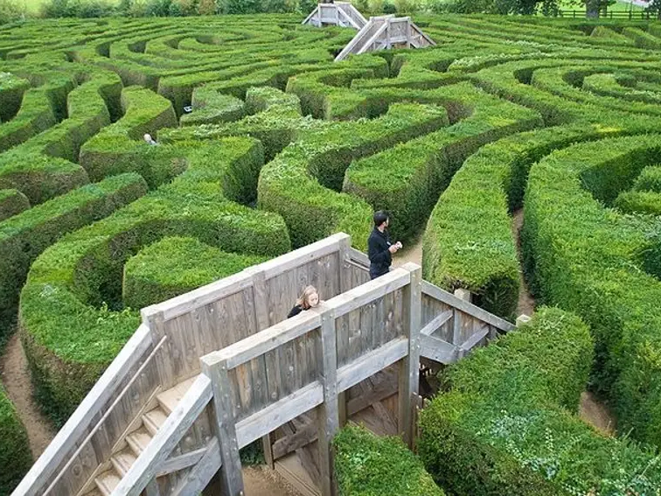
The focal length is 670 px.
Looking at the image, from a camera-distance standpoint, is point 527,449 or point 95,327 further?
point 95,327

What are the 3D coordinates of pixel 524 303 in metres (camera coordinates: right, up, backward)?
(4.08, -1.18, -13.89)

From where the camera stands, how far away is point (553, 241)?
1249 cm

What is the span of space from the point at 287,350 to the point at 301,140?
35.8ft

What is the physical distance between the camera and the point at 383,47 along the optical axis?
1259 inches

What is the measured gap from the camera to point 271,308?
32.2 ft

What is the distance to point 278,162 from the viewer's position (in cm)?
1682

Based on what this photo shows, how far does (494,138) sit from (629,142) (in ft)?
11.6

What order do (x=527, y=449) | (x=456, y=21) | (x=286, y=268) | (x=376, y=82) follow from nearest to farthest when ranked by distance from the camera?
(x=527, y=449) → (x=286, y=268) → (x=376, y=82) → (x=456, y=21)

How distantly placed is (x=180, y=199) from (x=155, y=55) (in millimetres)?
18763

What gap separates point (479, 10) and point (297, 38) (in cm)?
1775

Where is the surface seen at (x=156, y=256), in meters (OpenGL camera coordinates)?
(-3.31, -0.17, -12.73)

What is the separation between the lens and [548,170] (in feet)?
50.9

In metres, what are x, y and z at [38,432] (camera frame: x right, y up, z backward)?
(-4.90, -3.11, -11.34)

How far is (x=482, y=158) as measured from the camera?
16.6 metres

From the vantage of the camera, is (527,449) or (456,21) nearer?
(527,449)

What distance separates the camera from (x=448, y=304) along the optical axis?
10.1 metres

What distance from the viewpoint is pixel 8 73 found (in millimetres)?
27532

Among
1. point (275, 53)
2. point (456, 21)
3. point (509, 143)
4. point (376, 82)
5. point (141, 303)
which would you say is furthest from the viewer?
point (456, 21)

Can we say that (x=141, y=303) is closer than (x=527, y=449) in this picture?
No

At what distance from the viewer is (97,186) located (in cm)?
1608

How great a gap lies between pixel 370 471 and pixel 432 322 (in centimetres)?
271

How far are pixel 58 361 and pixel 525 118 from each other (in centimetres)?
1460
